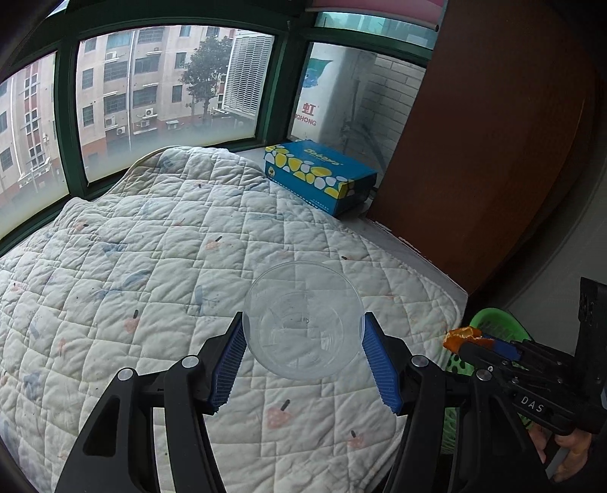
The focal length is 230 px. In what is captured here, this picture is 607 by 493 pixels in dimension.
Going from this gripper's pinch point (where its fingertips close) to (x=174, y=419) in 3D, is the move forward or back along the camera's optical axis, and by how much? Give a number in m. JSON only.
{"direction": "back", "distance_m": 0.084}

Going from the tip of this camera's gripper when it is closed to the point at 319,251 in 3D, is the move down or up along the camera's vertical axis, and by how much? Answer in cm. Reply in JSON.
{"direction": "up", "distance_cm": 4.6}

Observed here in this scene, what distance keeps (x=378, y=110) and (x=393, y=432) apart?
4.047 ft

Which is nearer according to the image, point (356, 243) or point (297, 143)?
point (356, 243)

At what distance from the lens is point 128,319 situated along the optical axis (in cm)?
23.3

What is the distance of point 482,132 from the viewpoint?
0.264 metres

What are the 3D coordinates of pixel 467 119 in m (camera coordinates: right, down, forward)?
(0.283, -0.238, 0.272)

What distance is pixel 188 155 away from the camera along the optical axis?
0.487 meters

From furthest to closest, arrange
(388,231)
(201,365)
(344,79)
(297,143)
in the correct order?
1. (344,79)
2. (297,143)
3. (388,231)
4. (201,365)

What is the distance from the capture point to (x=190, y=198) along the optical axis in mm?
433

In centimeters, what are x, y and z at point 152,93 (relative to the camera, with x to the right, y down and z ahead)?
(-36.5, -40.1, 37.2)

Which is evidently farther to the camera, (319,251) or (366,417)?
(319,251)

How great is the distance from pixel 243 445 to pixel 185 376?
0.185 metres

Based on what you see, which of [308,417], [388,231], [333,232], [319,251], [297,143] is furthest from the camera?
[297,143]

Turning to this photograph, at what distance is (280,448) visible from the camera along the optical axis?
0.178 meters

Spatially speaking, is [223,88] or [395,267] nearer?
[395,267]

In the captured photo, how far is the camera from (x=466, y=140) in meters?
0.292

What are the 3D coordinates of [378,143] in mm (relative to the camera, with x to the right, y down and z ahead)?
(381, -581, 1041)

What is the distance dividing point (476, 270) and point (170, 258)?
1.821 ft

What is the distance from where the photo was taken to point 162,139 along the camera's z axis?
485 millimetres

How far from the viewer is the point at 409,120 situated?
13.73 inches

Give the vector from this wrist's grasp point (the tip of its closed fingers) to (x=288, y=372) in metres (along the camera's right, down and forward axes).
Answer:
(-0.009, 0.038, 0.006)

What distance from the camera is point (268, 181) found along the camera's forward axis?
53.9cm

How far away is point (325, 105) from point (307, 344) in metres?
0.949

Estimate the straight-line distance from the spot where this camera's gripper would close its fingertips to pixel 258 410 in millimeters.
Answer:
153

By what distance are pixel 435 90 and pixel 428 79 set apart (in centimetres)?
2.4

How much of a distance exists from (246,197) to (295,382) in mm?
365
